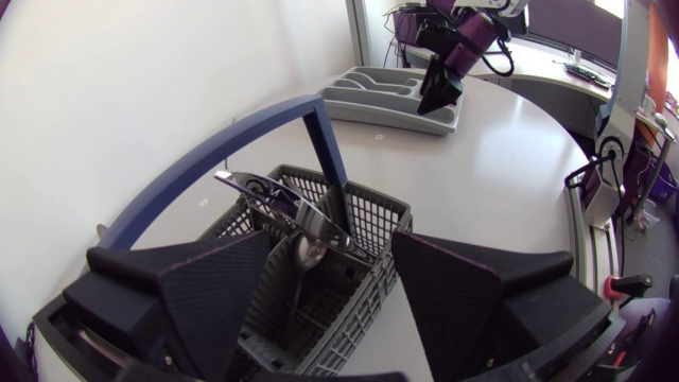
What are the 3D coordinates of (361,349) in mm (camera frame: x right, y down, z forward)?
(32, 180, 196)

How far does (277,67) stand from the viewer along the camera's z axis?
0.83m

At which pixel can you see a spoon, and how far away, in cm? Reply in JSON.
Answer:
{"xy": [308, 253], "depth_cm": 18.0}

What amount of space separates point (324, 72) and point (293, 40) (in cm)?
24.4

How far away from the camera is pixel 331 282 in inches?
8.34

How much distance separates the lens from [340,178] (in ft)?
0.69

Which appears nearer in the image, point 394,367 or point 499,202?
point 394,367

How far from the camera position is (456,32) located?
274 mm

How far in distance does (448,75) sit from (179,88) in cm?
66.1

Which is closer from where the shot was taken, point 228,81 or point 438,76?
point 438,76

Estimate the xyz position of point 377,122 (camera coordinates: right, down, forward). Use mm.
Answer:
(105, -112, 516)

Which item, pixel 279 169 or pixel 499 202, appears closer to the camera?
pixel 279 169

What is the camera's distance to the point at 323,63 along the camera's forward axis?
1.04 metres

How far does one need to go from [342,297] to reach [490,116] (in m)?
0.53

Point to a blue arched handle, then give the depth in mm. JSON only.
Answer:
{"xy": [234, 143], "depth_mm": 117}

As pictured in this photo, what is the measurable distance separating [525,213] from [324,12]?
3.602 feet

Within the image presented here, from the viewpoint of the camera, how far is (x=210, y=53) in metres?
0.60

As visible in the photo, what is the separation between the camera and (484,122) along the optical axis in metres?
0.47

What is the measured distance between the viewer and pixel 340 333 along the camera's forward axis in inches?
4.92
